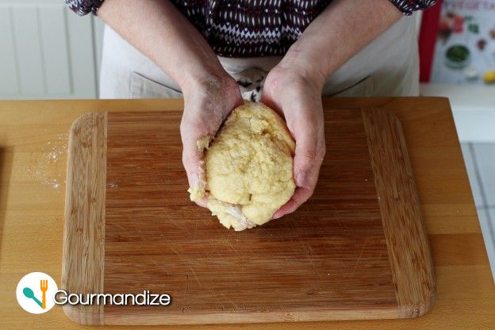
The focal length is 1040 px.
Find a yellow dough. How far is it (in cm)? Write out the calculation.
Pixel: (248, 167)
Edge pixels: (235, 229), (262, 104)
Span in the image = sqrt((262 - 235)^2 + (229 - 104)^2) = 128 px
True span: about 15.1 cm
Depth = focal length * true span / span in the image = 1040 * 15.1 / 128 = 122.7 cm
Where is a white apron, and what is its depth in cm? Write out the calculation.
Pixel: (250, 74)
Edge pixels: (100, 76), (416, 64)
Span in the image = sqrt((416 - 100)^2 + (76 - 64)^2) = 316 px
True span: about 44.4 cm
Depth = focal length * true span / span in the image = 1040 * 44.4 / 316 = 146.1 cm
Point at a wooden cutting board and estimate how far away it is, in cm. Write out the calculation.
Pixel: (246, 264)
Edge pixels: (65, 223), (427, 239)
Span in the image = sqrt((427 - 65)^2 + (239 - 223)^2) = 362 px
True span: about 43.6 cm
Depth = focal length * true span / span in the image = 1040 * 43.6 / 362 = 125.3 cm
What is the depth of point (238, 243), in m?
1.25
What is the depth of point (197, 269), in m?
1.22
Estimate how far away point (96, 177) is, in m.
1.29
